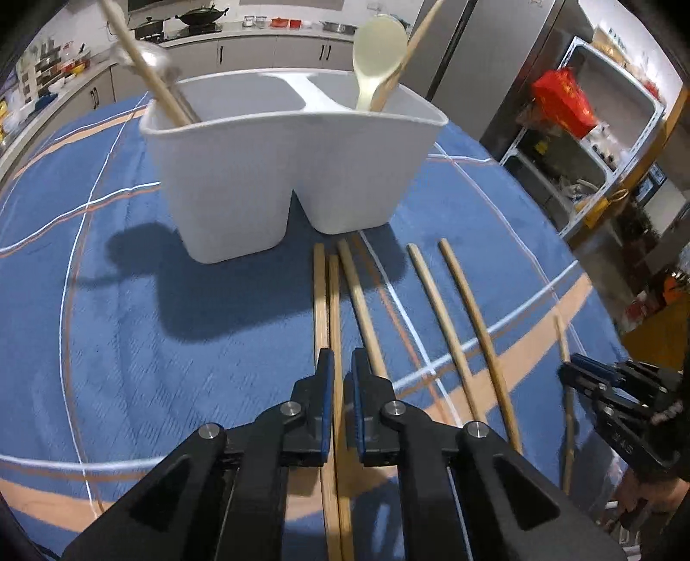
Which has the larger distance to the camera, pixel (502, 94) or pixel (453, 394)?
pixel (502, 94)
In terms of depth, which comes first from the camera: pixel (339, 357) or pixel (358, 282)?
pixel (339, 357)
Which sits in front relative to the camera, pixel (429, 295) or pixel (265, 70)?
pixel (265, 70)
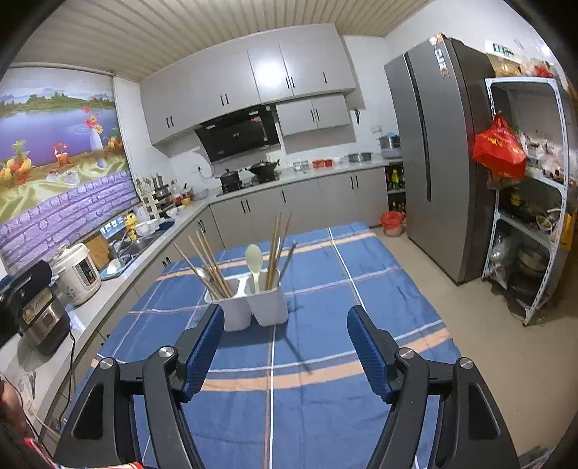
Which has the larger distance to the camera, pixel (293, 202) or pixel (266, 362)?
pixel (293, 202)
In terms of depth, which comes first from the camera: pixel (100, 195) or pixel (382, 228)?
pixel (100, 195)
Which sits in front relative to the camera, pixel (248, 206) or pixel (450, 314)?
pixel (450, 314)
